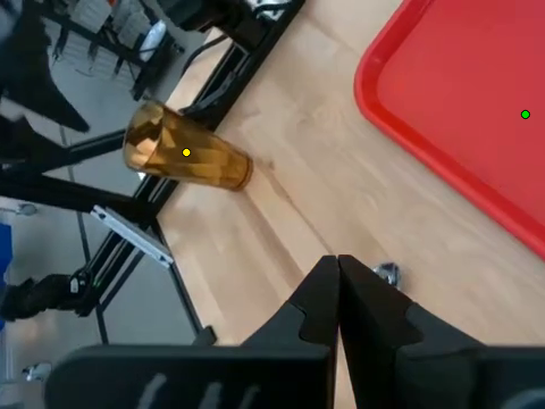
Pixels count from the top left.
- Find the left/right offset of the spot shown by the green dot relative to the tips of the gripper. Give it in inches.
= 7.5 right
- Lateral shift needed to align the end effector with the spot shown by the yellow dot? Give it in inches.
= 5.9 left
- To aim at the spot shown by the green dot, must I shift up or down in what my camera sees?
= up
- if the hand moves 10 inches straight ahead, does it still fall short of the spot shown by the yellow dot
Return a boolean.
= True
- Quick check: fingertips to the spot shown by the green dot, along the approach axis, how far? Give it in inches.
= 9.4
